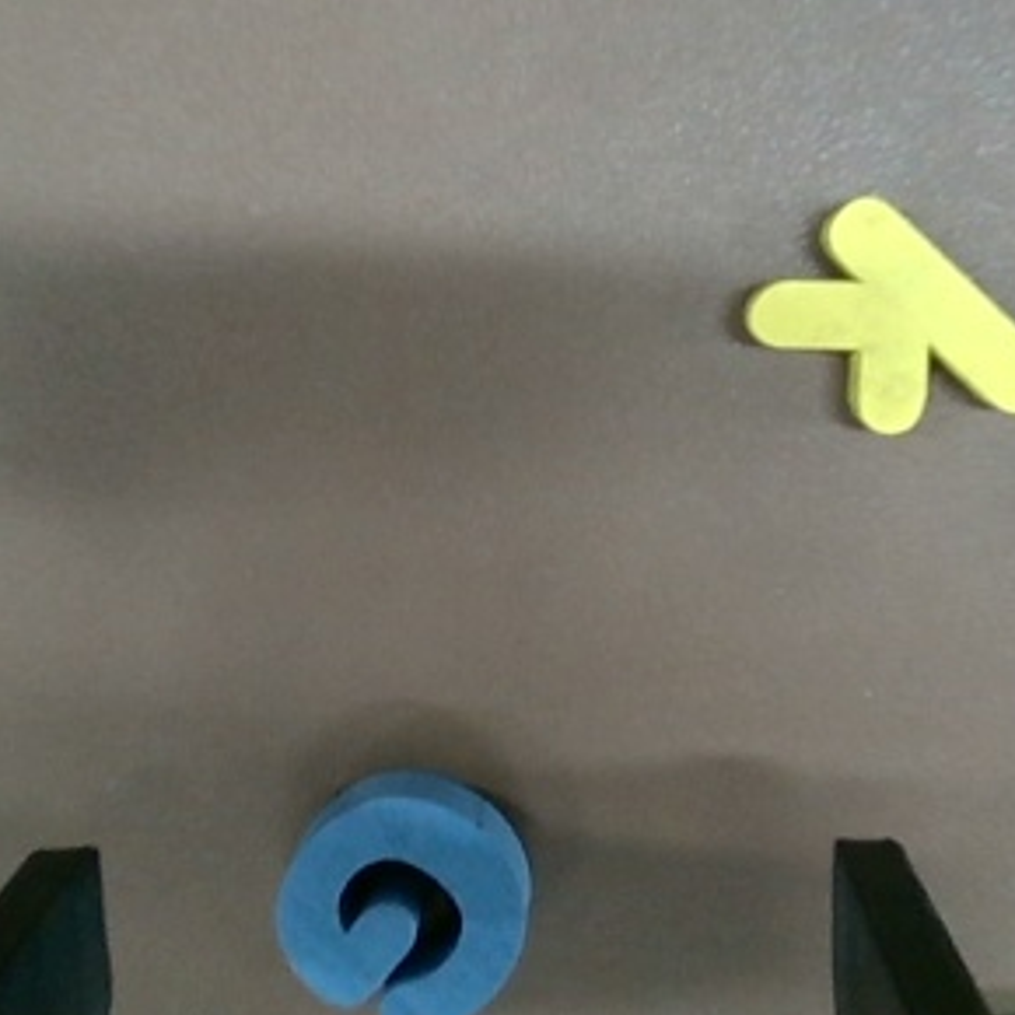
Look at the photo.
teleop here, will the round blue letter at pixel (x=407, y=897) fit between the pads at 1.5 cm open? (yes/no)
No
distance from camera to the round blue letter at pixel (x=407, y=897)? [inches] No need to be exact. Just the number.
7
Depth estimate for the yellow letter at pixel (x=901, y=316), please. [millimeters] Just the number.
161
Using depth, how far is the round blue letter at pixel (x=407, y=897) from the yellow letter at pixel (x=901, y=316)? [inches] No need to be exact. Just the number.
4
